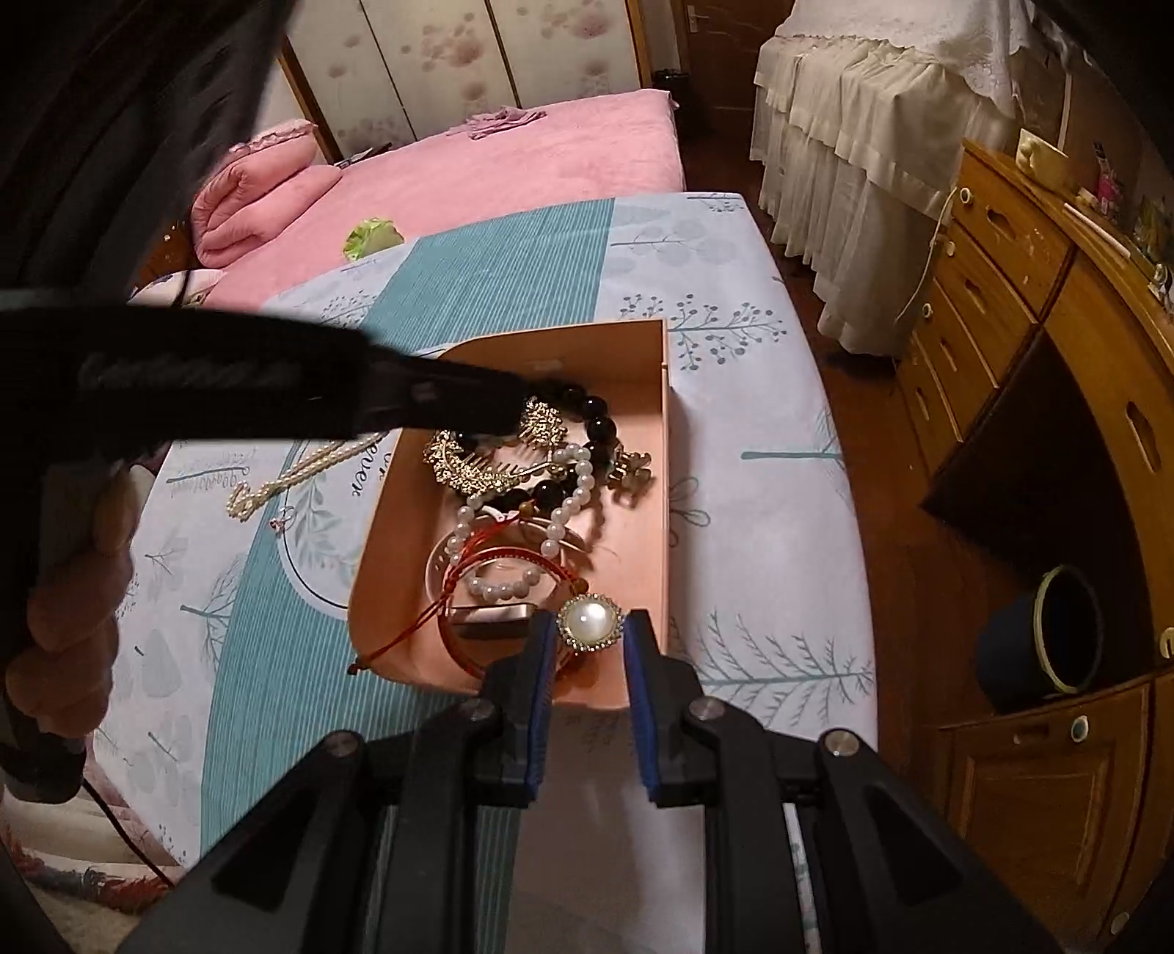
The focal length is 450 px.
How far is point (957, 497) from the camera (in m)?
0.74
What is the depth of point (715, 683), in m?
0.17
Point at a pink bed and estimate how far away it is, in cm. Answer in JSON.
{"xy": [477, 169], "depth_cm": 92.3}
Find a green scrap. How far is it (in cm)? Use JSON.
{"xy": [372, 235], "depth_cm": 65.5}
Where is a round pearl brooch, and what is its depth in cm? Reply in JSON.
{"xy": [590, 621], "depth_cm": 12.4}
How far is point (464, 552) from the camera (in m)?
0.17
